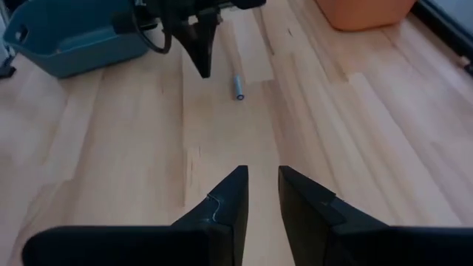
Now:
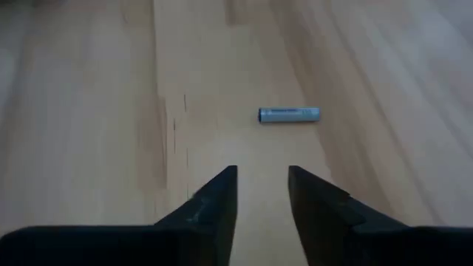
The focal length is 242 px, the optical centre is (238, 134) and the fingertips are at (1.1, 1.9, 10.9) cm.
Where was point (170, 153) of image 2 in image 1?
[188, 185]
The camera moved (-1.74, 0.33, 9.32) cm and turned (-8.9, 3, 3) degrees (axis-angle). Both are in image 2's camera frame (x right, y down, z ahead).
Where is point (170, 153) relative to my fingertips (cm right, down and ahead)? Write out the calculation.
In image 1: (188, 185)
Lens distortion: small
Corrected for the turn = (188, 185) rotated by (8.9, -3, -3) degrees = (178, 150)
Shift in x = 178 - 170 = 8 px, too small to triangulate
Estimated depth: about 17.5 cm
Right of the camera = (x - centre x) * depth / focal length = (170 - 238) * 17.5 / 242 = -4.9 cm
Down from the camera = (y - centre y) * depth / focal length = (153 - 134) * 17.5 / 242 = 1.4 cm
Offset = (right, down, depth) - fingertips = (-4.9, 1.4, 17.5) - (1.1, 1.9, 10.9) = (-6.0, -0.5, 6.6) cm
Between the fingers? no
